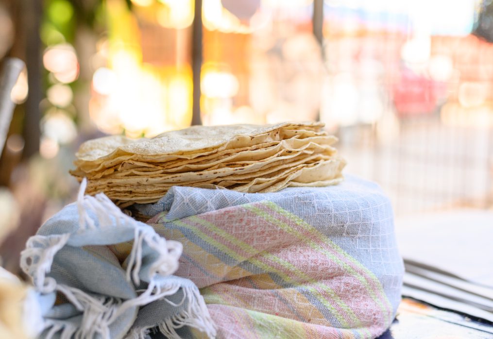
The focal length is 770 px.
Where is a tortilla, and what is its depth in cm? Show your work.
Pixel: (210, 161)
Edge pixels: (70, 171), (336, 154)
Size in pixels = sqrt((336 - 70)^2 + (171 - 154)^2) = 267 px
Actual size: about 15.5 cm
Depth = focal length * actual size / size in pixels = 770 * 15.5 / 267 = 44.7 cm
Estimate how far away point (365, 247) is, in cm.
45.2
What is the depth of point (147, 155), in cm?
43.7
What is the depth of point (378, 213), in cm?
45.8
